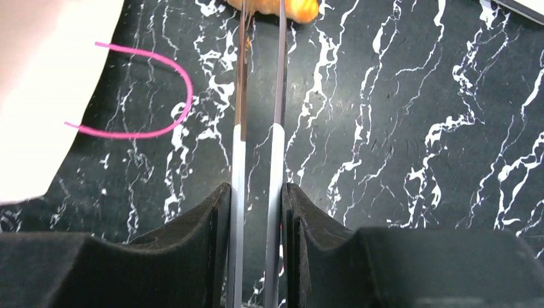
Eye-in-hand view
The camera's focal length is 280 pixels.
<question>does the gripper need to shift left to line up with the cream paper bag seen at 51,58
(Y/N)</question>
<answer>Y</answer>
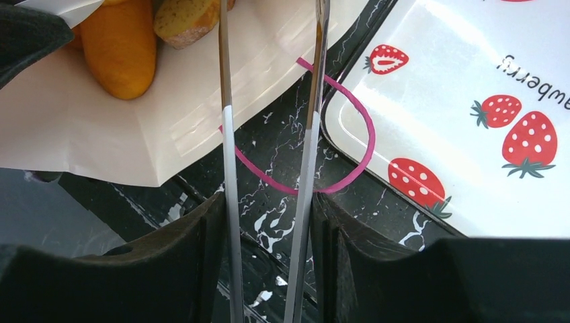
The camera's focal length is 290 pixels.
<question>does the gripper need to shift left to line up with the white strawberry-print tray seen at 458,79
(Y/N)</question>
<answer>N</answer>
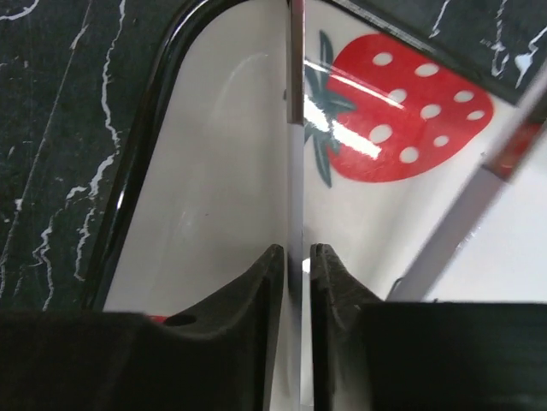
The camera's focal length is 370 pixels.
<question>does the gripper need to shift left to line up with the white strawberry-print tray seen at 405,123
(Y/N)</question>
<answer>N</answer>
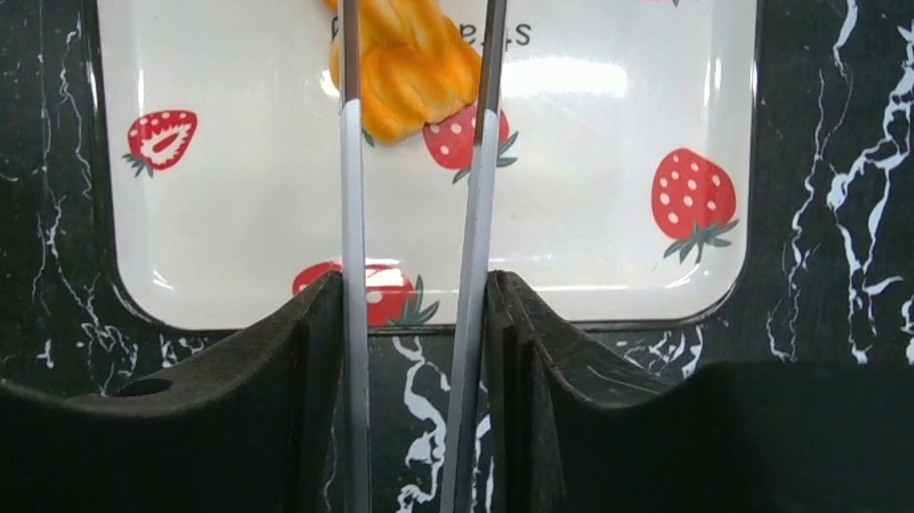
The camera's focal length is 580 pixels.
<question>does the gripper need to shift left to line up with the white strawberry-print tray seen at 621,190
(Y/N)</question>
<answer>N</answer>
